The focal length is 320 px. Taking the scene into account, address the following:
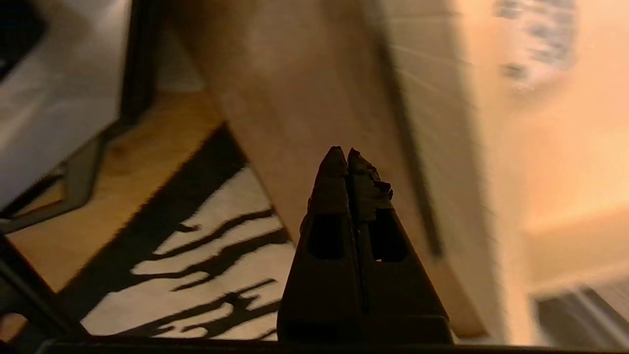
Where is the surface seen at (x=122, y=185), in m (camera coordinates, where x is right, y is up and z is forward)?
(-0.371, -0.011, 0.600)

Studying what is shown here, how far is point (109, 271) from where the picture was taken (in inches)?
26.19

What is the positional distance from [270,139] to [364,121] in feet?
0.581

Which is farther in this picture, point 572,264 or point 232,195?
point 232,195

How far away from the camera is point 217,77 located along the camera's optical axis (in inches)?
21.38

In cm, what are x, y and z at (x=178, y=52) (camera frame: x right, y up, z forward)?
(-23.0, 20.9, 52.1)

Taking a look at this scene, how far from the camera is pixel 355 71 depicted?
54.6 centimetres

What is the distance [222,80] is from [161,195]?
0.257 metres

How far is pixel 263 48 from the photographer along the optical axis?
0.526 metres

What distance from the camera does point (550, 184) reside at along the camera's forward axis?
306 mm

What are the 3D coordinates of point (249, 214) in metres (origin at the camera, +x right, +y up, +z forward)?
(-0.140, -0.073, 0.657)

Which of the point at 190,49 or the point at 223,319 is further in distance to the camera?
the point at 223,319

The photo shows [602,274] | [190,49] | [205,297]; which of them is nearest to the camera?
[602,274]

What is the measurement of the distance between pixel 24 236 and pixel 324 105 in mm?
629

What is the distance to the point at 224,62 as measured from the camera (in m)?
0.533

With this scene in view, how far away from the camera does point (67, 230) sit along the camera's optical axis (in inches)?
24.27

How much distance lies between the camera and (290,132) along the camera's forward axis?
0.588 metres

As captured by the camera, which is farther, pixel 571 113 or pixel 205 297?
pixel 205 297

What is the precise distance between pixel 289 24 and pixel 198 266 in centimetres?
52.4

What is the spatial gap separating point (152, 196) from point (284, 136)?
28.7 centimetres

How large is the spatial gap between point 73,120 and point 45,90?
0.034m

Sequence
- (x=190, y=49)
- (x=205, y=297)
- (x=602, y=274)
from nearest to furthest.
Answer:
(x=602, y=274) → (x=190, y=49) → (x=205, y=297)

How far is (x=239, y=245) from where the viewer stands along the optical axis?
0.685m
